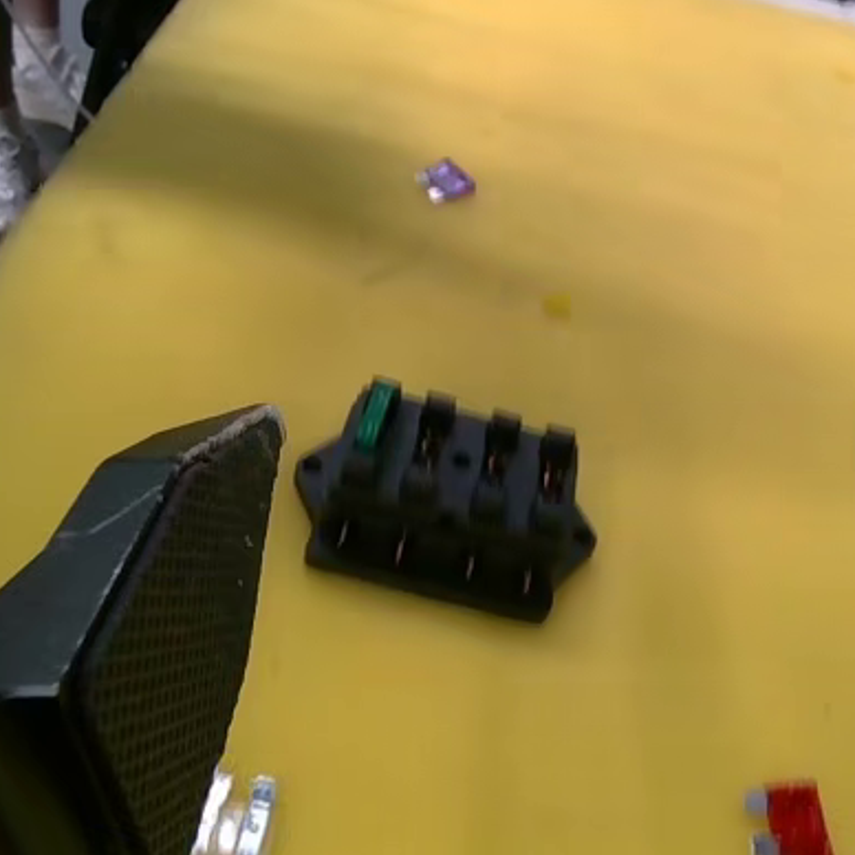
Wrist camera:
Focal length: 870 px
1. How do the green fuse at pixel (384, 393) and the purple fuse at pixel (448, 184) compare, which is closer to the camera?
green fuse
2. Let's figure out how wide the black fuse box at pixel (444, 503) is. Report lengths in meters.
0.047
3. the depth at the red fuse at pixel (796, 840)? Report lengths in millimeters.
195
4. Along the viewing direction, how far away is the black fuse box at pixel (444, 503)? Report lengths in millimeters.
211
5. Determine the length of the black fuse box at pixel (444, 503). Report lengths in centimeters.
8.2
